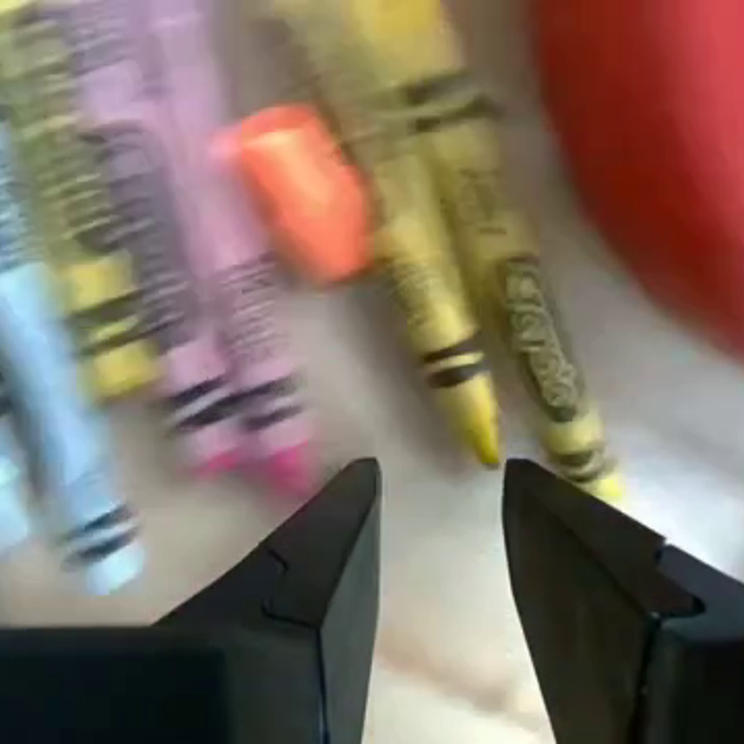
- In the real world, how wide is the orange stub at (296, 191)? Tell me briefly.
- 14mm, roughly.
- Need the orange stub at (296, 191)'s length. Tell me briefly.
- Roughly 25mm at its longest.
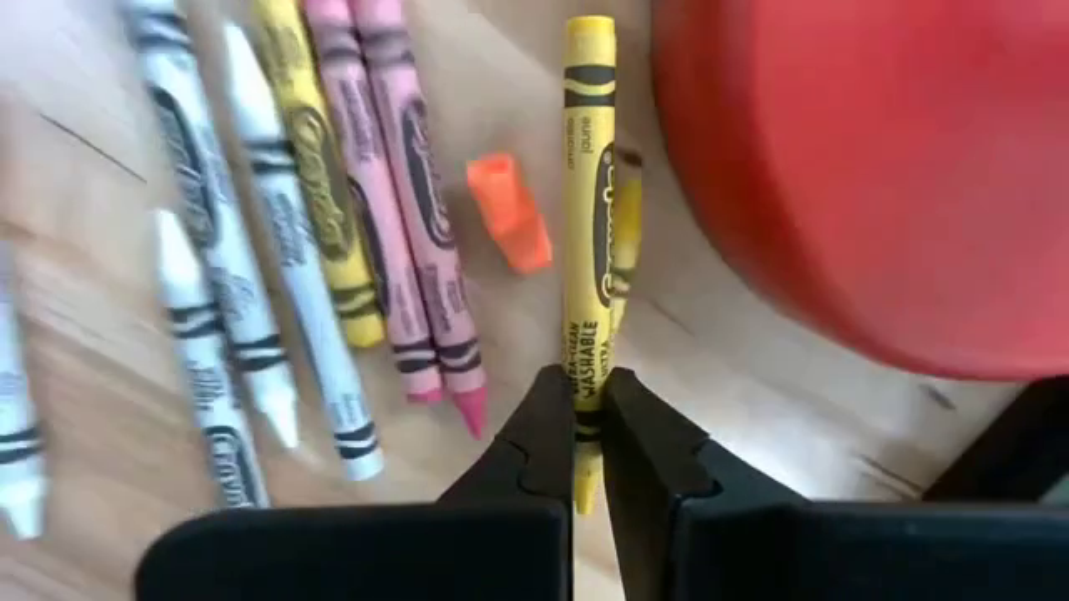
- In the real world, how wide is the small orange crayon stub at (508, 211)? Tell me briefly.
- 11mm, roughly.
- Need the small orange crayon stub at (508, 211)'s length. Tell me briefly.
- Roughly 26mm at its longest.
